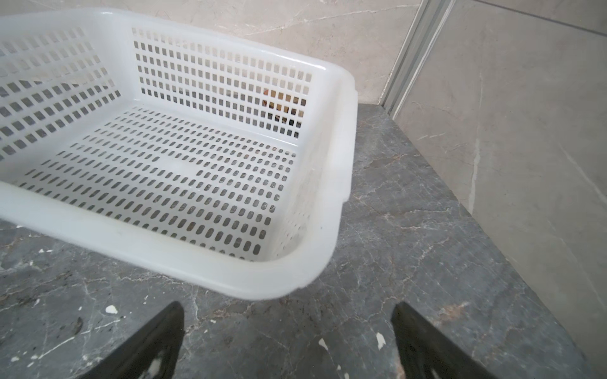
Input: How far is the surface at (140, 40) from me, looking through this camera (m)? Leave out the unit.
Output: 0.274
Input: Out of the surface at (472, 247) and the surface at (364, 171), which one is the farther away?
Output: surface at (364, 171)
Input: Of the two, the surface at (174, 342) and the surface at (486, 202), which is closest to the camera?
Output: surface at (174, 342)
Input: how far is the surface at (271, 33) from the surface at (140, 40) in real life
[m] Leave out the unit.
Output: 0.189
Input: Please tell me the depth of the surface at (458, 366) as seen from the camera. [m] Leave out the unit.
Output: 0.060
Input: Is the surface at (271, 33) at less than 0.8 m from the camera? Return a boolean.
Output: true
